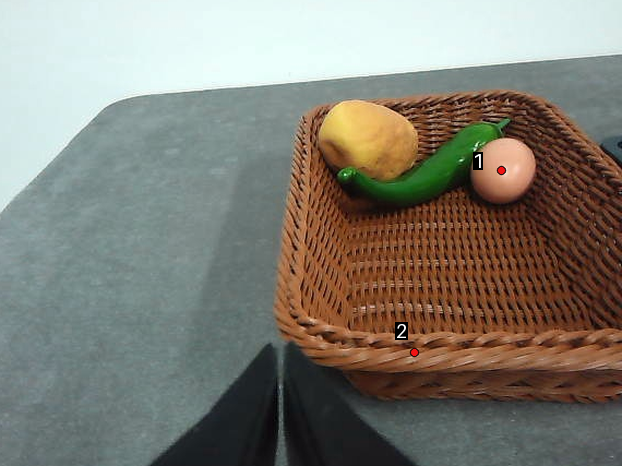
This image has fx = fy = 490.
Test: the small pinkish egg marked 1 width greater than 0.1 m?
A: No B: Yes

A

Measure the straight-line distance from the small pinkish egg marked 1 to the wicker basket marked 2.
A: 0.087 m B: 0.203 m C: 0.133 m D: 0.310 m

B

